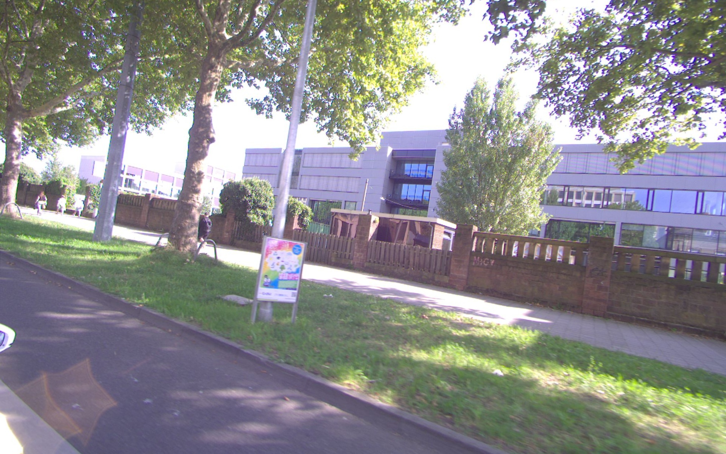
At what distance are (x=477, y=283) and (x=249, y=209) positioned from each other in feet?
44.6

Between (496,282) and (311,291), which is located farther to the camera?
(496,282)

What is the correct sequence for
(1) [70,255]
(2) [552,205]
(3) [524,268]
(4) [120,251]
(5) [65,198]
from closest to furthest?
(1) [70,255]
(4) [120,251]
(3) [524,268]
(5) [65,198]
(2) [552,205]

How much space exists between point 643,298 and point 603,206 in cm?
3536

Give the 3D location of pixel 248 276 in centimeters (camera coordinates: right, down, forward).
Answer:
(-302, 98, 971)

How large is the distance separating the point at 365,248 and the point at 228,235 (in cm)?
957

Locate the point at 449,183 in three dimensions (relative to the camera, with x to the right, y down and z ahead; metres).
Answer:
(5.81, -3.52, 25.41)

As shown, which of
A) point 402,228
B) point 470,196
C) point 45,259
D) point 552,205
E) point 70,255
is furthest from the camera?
point 552,205

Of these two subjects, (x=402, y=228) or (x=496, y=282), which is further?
(x=402, y=228)

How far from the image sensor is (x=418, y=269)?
15949 millimetres

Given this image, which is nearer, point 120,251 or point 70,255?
point 70,255

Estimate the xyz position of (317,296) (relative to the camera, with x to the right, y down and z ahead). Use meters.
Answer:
(-1.09, 1.32, 8.65)

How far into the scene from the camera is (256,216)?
71.9 feet

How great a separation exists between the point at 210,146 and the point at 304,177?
5492cm

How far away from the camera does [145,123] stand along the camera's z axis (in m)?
26.0

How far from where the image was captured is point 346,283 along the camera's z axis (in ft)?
39.3

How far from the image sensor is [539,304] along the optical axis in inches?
523

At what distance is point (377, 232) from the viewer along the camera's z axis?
17.9 m

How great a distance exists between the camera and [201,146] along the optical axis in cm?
1061

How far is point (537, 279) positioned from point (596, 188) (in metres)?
37.3

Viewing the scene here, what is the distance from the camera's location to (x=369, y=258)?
1715 cm

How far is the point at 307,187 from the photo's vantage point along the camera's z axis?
2533 inches

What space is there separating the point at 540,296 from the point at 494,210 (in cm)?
1240
